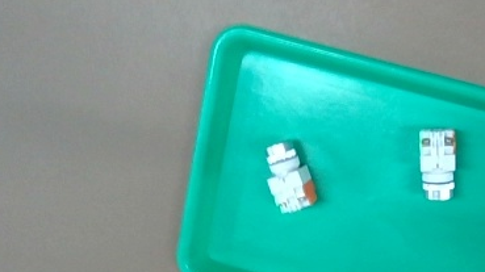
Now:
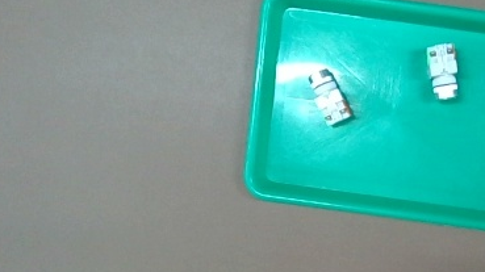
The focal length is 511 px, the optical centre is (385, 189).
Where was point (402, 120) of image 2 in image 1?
[380, 210]
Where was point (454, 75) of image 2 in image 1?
[450, 172]
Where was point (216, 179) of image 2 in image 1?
[146, 250]
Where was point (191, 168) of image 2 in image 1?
[116, 234]
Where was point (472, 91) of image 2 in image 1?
[473, 186]
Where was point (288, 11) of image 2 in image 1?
[248, 56]
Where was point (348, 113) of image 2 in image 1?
[310, 201]
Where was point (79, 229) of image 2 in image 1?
out of view
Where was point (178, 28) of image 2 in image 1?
[107, 61]
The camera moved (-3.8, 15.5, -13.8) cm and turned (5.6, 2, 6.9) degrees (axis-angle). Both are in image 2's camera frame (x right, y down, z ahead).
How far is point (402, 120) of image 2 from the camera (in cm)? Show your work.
Match in image 1: (380, 210)
Lens distortion: small
Without the rotation = (380, 210) rotated by (-5.6, -2, -6.9) degrees = (368, 262)
Disparity in y = 262 - 120 = 142 px
Pixels from centre = 262 - 189 = 73 px
Depth = (focal length × move down - pixels from centre × move ahead) / disparity = (511 × 15.5 - 73 × (-13.8)) / 142 = (7920.5 - (-1007.4)) / 142 = 8927.9 / 142 = 62.9 cm
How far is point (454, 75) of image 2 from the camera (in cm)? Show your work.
Match in image 1: (450, 172)
Lens distortion: small
Without the rotation = (450, 172) rotated by (-5.6, -2, -6.9) degrees = (433, 215)
Disparity in y = 215 - 75 = 140 px
Pixels from centre = 215 - 189 = 26 px
Depth = (focal length × move down - pixels from centre × move ahead) / disparity = (511 × 15.5 - 26 × (-13.8)) / 140 = (7920.5 - (-358.8)) / 140 = 8279.3 / 140 = 59.1 cm
